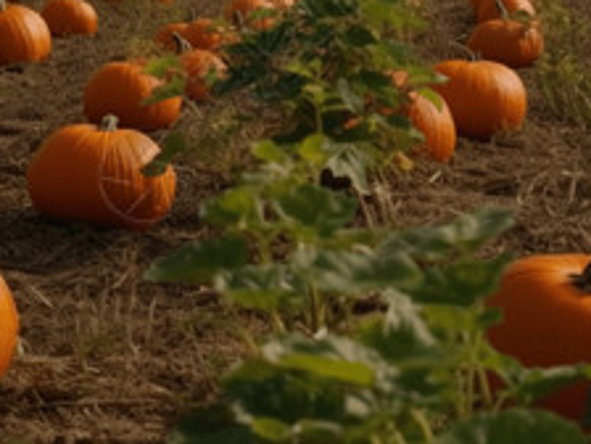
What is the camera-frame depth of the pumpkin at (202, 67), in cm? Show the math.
Opposite edges: (178, 32), (193, 102)
Actual size parallel to the image plane ~ 35.7 cm
Size in the image = sqrt((193 - 178)**2 + (102 - 32)**2) = 72 px
Focal length ~ 1310 px
Depth = focal length * actual size / size in the image = 1310 * 35.7 / 72 = 649.5 cm
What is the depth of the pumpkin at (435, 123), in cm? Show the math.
Opposite edges: (421, 91), (444, 163)
Actual size parallel to the image plane ~ 31.7 cm
Size in the image = sqrt((444 - 421)**2 + (163 - 91)**2) = 76 px
Depth = focal length * actual size / size in the image = 1310 * 31.7 / 76 = 546.4 cm
